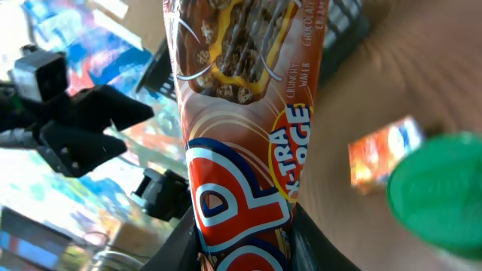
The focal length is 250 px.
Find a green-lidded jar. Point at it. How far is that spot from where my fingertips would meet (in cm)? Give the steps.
Where the fingertips would meet: at (238, 224), depth ≈ 9.5 cm
Green-lidded jar: at (434, 190), depth ≈ 13.4 cm
Ahead = object depth − fingertip depth = 13.4 − 9.5 = 3.9 cm
Right of the fingertips ≈ 10.9 cm
Down from the fingertips ≈ -0.3 cm
Total distance = √(ahead² + right² + down²) = √(3.9² + 10.9² + (-0.3)²) = 11.6 cm
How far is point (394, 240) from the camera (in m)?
0.215
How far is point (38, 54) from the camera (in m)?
0.254
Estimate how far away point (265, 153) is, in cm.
6.5
